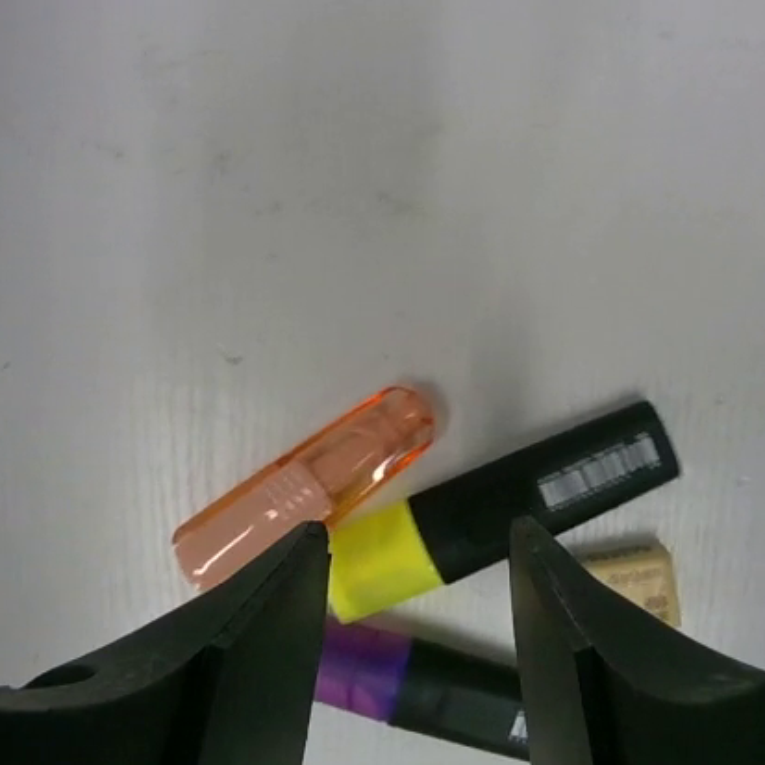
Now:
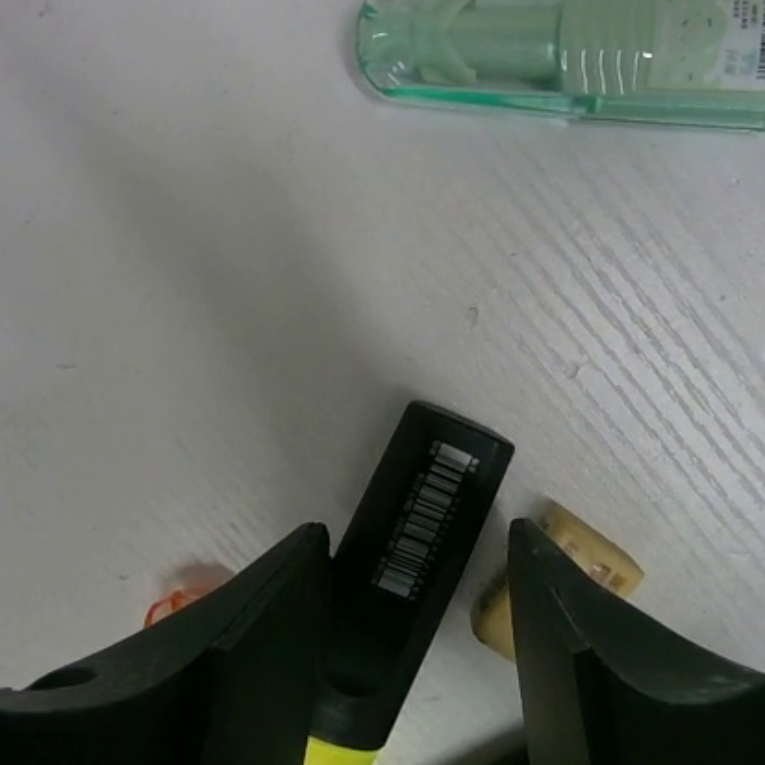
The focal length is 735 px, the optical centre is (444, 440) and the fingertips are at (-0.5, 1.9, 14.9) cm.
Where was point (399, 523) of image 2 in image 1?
[583, 461]
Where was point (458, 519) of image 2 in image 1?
[619, 487]
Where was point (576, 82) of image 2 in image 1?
out of view
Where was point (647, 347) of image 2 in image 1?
out of view
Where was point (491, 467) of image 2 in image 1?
[660, 474]
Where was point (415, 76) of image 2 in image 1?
out of view
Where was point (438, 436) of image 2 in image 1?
[649, 430]
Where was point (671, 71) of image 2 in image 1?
out of view
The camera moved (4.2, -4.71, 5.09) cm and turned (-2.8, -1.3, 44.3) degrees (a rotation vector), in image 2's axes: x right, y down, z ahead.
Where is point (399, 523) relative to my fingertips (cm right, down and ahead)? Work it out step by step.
Same point in image 1: (583, 461)
Lens distortion: small
Corrected for the turn = (583, 461) rotated by (2.8, 1.3, -44.3) degrees = (561, 319)
Shift in y = 319 - 523 = -204 px
Pixels from centre = 319 - 440 = -121 px
Depth = (focal length * move down - pixels from centre * move ahead) / shift = (735 * (-4.71) - (-121) * 5.09) / (-204) = (-3461.85 - (-615.89)) / (-204) = -2845.96 / (-204) = 14.0 cm
Right of the camera = (x - centre x) * depth / focal length = (399 - 444) * 14.0 / 735 = -0.9 cm
Down from the camera = (y - centre y) * depth / focal length = (523 - 440) * 14.0 / 735 = 1.6 cm
From the fingertips = (right, down, depth) - fingertips = (-0.9, 1.6, 14.0) - (-0.5, 1.9, 14.9) = (-0.4, -0.3, -0.9) cm
Between the fingers? maybe
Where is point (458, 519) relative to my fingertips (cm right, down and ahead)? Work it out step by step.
Same point in image 1: (619, 487)
Lens distortion: small
Corrected for the turn = (619, 487) rotated by (2.8, 1.3, -44.3) degrees = (605, 312)
Shift in y = 312 - 519 = -207 px
Pixels from centre = 312 - 440 = -128 px
Depth = (focal length * move down - pixels from centre * move ahead) / shift = (735 * (-4.71) - (-128) * 5.09) / (-207) = (-3461.85 - (-651.52)) / (-207) = -2810.33 / (-207) = 13.6 cm
Right of the camera = (x - centre x) * depth / focal length = (458 - 444) * 13.6 / 735 = 0.3 cm
Down from the camera = (y - centre y) * depth / focal length = (519 - 440) * 13.6 / 735 = 1.5 cm
From the fingertips = (right, down, depth) - fingertips = (0.3, 1.5, 13.6) - (-0.5, 1.9, 14.9) = (0.8, -0.4, -1.3) cm
Between the fingers? maybe
